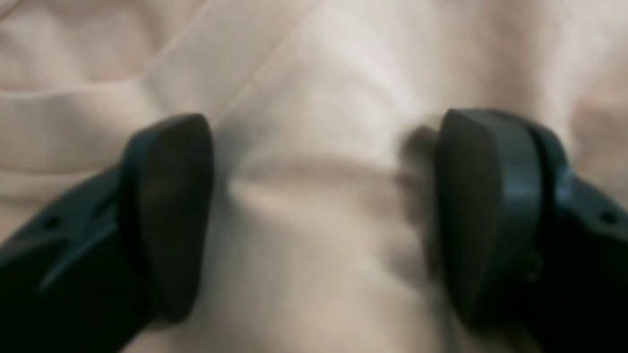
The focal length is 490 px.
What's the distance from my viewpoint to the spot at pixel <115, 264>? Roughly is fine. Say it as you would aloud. eight centimetres
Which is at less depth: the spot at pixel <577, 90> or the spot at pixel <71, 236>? the spot at pixel <71, 236>
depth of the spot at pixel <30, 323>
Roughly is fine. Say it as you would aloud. seven centimetres
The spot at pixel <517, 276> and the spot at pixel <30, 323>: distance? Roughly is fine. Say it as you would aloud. seven centimetres
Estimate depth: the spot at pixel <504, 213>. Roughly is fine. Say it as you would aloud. eight centimetres
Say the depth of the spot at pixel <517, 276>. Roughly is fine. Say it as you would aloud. eight centimetres
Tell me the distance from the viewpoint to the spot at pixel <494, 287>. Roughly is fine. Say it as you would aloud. eight centimetres
